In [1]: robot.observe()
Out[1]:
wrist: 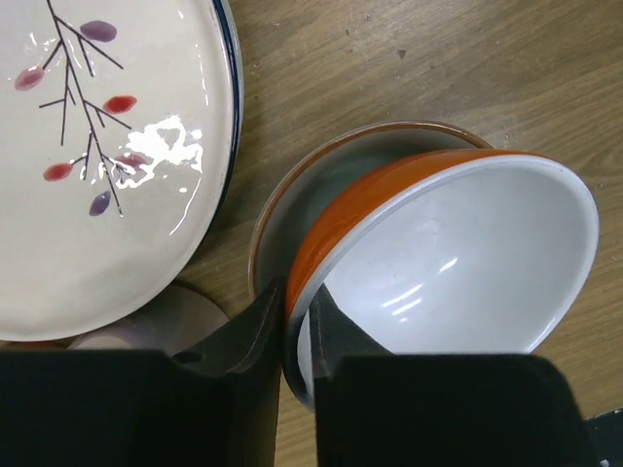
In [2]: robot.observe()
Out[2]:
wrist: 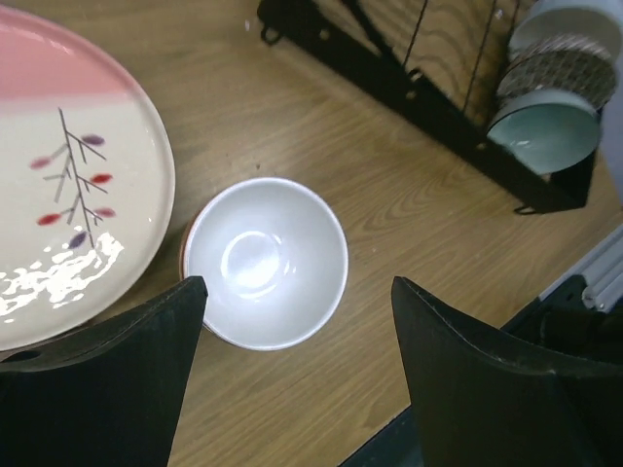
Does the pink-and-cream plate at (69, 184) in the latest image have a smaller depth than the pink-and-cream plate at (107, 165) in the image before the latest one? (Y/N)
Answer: N.
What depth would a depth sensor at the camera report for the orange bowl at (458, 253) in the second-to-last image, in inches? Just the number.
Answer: 6.5
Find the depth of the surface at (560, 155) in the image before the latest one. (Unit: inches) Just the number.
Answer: 8.2
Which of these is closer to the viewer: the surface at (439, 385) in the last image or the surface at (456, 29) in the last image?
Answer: surface at (439, 385) in the last image
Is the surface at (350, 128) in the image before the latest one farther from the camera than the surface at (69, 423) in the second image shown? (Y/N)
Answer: Y.
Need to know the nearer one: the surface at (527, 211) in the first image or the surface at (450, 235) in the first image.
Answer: surface at (527, 211) in the first image
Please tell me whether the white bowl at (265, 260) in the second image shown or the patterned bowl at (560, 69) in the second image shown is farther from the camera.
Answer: patterned bowl
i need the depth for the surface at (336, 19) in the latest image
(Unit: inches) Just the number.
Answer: 15.4
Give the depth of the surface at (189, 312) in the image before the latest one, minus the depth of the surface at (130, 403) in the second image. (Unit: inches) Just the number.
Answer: 4.6
